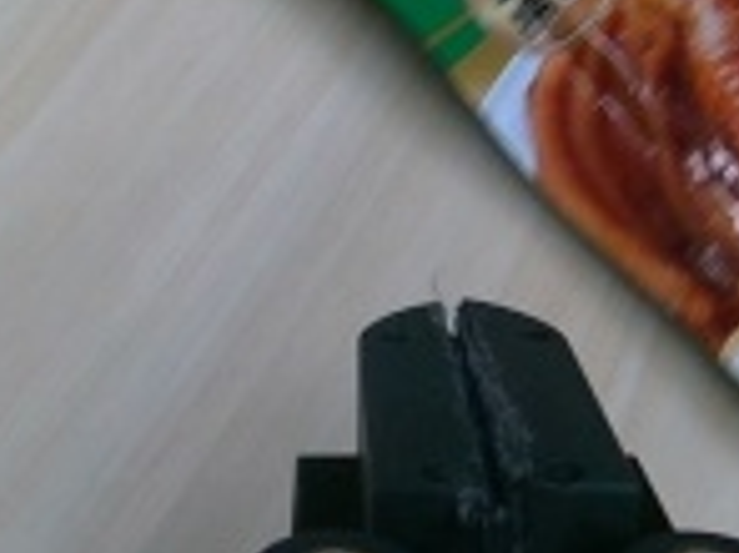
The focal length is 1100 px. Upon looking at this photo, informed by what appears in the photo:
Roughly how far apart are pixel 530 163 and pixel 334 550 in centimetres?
10.9

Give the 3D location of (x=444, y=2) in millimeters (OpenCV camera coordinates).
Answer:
(12, -44, 180)

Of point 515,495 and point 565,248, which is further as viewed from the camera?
point 565,248

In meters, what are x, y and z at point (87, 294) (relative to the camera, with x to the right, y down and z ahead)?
(-0.043, 0.003, 0.166)

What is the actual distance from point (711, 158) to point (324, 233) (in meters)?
0.061

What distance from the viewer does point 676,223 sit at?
0.165m

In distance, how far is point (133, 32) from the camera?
0.617 feet

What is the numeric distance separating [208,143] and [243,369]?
40mm

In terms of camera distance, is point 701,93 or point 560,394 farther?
point 701,93

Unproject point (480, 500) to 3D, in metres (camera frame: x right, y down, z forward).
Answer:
(0.008, 0.016, 0.077)

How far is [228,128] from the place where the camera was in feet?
0.591

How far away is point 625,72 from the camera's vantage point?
17.5cm

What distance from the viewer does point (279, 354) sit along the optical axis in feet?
0.533

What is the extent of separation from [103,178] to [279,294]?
35 mm

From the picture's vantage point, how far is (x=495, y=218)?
174mm

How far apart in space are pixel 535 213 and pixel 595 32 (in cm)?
3.1

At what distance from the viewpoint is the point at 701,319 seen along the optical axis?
0.524 feet

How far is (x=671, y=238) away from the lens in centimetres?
16.5

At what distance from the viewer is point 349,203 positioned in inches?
6.86

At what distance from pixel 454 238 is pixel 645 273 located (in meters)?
0.030
